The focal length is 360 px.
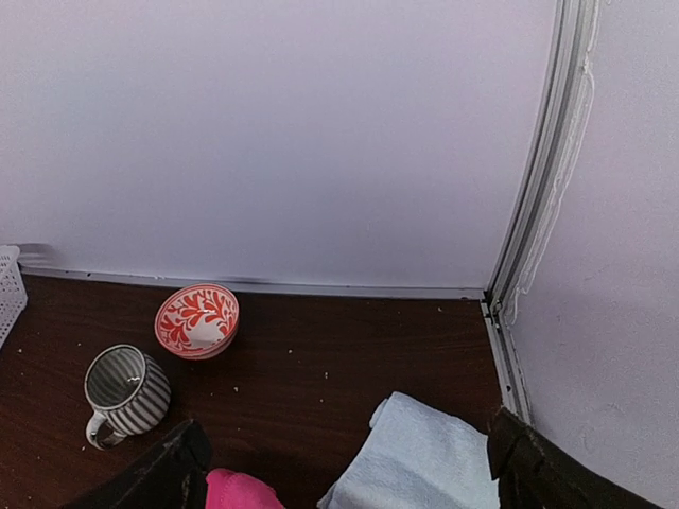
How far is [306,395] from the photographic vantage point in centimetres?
40.3

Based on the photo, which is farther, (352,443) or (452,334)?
(452,334)

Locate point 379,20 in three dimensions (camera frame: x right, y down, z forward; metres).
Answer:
(0.035, -0.237, 0.315)

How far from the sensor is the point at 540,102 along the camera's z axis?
0.35 meters

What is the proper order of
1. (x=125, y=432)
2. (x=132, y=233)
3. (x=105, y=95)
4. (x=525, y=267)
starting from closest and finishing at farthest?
(x=125, y=432) → (x=105, y=95) → (x=525, y=267) → (x=132, y=233)

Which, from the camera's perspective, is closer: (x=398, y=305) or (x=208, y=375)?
(x=208, y=375)

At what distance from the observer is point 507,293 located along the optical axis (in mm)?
509

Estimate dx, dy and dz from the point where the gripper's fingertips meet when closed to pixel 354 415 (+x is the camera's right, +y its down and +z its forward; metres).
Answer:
(0.010, 0.131, 0.290)

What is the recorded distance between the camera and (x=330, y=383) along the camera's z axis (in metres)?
0.41

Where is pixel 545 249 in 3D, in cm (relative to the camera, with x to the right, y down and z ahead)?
(26.5, -0.3, 42.5)

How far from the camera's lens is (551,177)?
38.8cm

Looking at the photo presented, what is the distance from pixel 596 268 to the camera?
306 mm

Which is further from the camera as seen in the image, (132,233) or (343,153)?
(132,233)

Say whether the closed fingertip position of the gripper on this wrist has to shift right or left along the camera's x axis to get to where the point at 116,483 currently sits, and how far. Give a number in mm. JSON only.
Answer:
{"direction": "left", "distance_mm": 51}

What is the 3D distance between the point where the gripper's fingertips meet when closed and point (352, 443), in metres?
0.30

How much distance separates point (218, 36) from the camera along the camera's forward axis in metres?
0.33

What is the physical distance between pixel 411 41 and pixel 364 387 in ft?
1.29

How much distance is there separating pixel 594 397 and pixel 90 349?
2.141 ft

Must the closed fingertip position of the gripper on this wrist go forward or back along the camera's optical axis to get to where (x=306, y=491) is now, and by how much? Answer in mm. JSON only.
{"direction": "forward", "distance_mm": 220}

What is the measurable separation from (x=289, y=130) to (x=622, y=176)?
35.9cm

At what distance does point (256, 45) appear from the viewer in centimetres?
33.4

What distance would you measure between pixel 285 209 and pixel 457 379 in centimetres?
30.9

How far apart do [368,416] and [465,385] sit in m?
0.13

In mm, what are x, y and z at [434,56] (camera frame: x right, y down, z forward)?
(95, -207, 335)

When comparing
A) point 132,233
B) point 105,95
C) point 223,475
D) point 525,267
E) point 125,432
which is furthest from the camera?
point 132,233

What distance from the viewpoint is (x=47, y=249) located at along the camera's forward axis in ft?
1.76

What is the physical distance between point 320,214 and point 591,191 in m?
0.33
